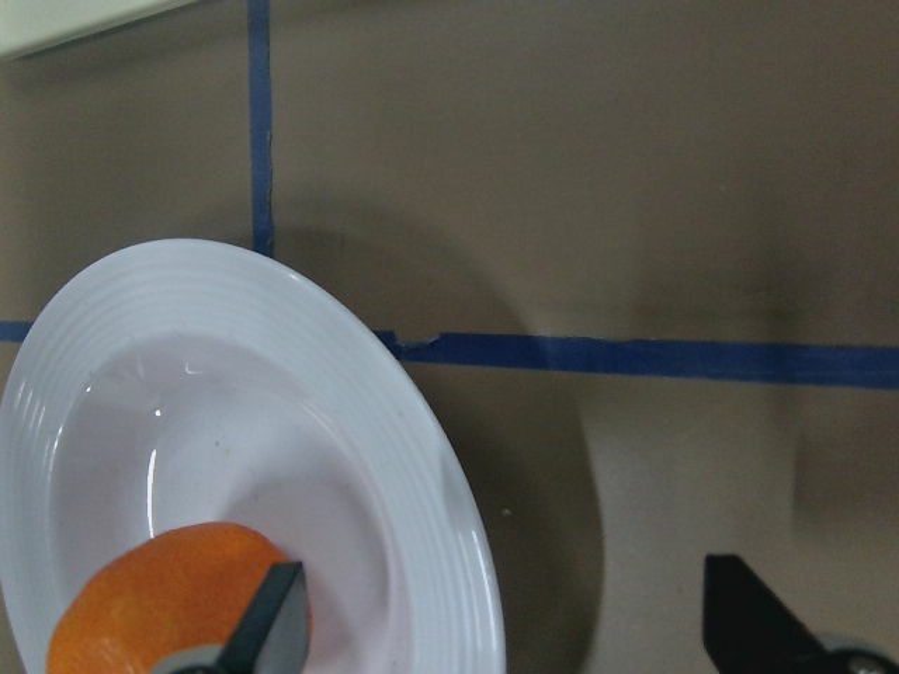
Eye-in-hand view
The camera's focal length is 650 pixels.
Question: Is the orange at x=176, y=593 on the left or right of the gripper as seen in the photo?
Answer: left

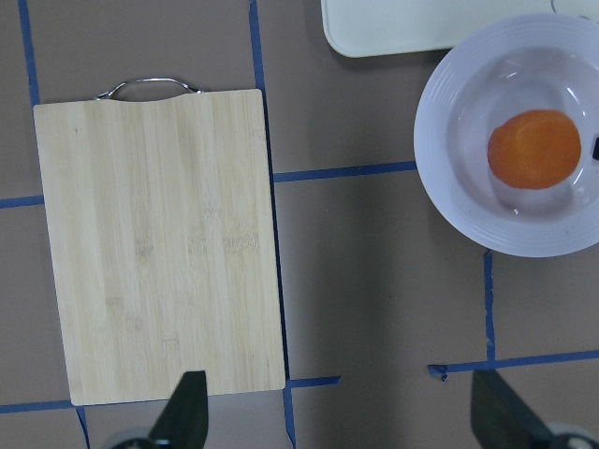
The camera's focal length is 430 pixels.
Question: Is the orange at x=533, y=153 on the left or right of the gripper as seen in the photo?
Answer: right

